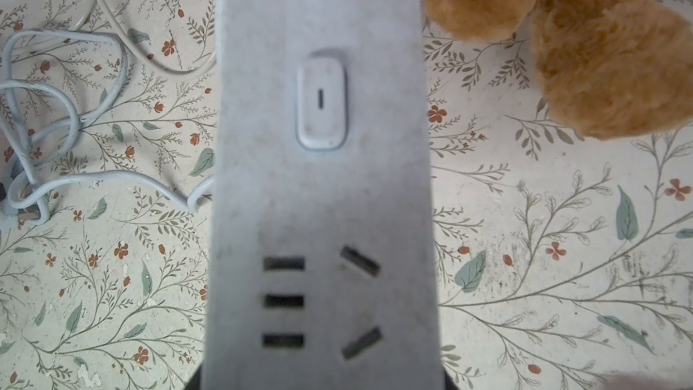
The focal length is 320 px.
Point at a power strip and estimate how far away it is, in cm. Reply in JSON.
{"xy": [322, 373], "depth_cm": 5.7}
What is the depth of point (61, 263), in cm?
34.7
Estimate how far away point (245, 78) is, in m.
0.07
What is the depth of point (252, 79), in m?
0.07
